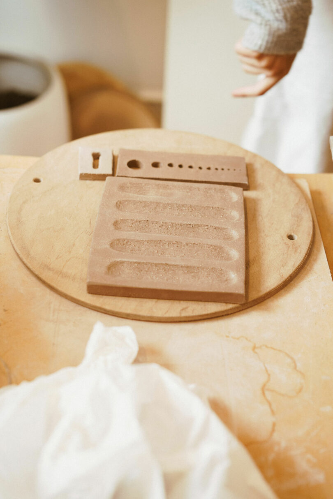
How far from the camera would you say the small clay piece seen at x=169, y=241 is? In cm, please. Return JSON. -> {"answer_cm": 65.0}
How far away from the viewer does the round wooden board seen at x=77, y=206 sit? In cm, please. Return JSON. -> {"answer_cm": 68.9}
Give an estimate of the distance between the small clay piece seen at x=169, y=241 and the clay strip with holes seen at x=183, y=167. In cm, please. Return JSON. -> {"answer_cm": 11.4}
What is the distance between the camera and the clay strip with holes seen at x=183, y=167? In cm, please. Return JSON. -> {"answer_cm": 72.8}
